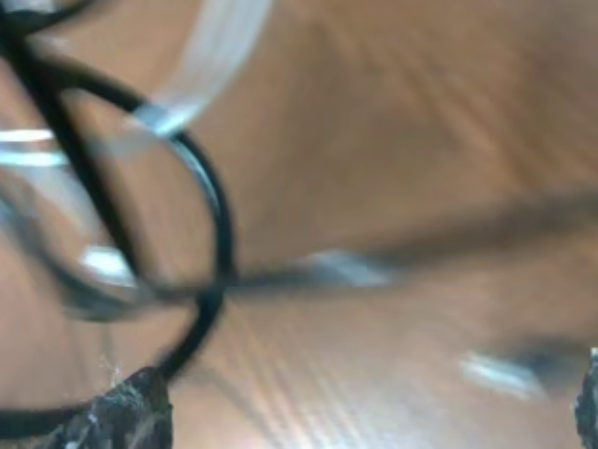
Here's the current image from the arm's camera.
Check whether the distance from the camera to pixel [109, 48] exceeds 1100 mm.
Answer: No
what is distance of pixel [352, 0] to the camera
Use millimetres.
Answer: About 435 mm
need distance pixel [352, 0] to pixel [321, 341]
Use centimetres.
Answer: About 24.3 cm
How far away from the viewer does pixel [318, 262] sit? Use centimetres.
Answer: About 36.2 cm
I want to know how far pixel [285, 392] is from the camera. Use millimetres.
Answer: About 339 mm
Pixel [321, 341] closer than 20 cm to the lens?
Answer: No
